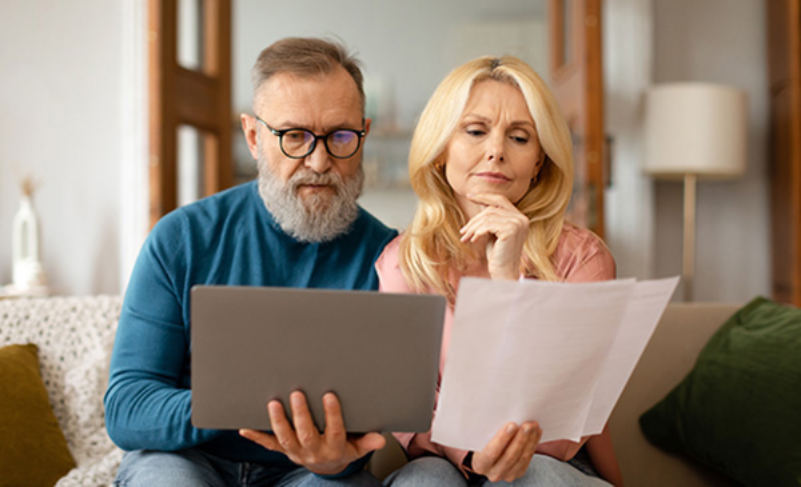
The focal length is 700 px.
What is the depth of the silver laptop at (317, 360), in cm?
88.6
